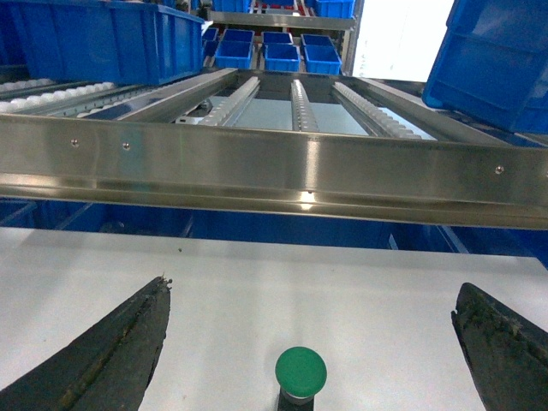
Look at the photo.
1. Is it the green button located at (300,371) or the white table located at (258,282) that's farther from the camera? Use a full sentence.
Of the green button located at (300,371) and the white table located at (258,282), the more distant from the viewpoint is the white table.
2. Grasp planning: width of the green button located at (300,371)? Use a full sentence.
The true width of the green button located at (300,371) is 3.6 centimeters.
